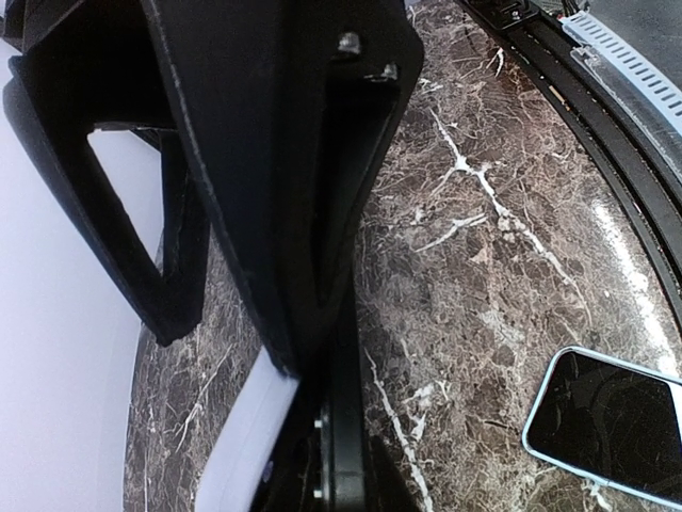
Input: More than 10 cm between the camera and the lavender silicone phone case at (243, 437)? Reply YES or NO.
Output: NO
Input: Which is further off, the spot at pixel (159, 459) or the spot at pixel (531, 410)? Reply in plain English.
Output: Of the spot at pixel (159, 459) and the spot at pixel (531, 410), the one farther from the camera is the spot at pixel (159, 459).
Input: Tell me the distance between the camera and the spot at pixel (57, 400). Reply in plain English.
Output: The spot at pixel (57, 400) is at a depth of 44.0 cm.
